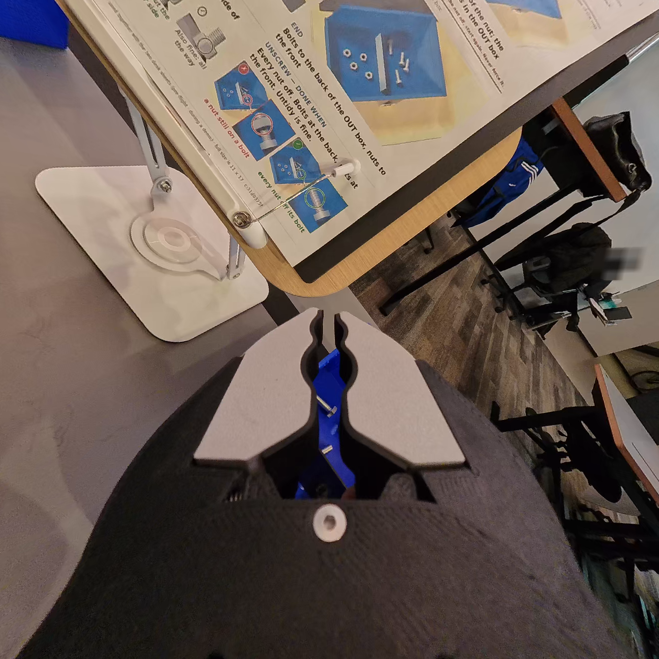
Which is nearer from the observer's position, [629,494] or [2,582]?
[2,582]

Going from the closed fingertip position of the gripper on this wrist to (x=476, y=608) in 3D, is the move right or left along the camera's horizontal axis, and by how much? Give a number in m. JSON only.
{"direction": "right", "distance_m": 0.021}

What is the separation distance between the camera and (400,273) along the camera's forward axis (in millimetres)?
2313

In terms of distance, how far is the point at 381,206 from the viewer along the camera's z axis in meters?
0.206

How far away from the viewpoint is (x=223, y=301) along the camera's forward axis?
1.140 ft

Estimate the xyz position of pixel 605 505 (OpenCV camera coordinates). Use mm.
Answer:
(2232, 1425, 2235)

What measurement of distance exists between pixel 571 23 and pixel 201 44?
0.939 ft

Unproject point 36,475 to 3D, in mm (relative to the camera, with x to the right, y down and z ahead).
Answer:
(-214, 107, 202)

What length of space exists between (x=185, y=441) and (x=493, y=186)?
2.947 metres

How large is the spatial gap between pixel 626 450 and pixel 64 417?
2136 mm

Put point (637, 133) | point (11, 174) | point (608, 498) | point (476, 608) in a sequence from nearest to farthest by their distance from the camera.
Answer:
point (476, 608) < point (11, 174) < point (608, 498) < point (637, 133)

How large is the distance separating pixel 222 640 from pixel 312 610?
0.013 m

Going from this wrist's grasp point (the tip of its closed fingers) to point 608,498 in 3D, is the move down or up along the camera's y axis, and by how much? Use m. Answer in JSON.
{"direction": "down", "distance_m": 1.191}

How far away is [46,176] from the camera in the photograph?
28.3 cm

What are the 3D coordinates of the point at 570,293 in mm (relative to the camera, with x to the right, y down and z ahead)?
(2808, -414, 3225)

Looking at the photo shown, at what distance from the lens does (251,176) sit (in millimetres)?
199

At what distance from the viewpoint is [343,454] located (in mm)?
80

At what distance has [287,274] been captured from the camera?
0.209 m

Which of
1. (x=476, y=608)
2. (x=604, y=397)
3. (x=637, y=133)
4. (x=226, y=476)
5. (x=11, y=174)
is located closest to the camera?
(x=476, y=608)

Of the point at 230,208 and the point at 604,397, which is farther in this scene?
the point at 604,397

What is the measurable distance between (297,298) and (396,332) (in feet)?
5.195

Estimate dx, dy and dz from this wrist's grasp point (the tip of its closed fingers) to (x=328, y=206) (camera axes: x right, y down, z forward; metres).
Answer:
(-0.001, -0.083, 0.059)

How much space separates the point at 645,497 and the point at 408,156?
2.390 m

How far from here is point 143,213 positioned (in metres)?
0.331

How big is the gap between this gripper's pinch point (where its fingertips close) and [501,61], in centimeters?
23.7

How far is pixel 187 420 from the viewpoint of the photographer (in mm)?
73

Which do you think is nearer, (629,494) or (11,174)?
(11,174)
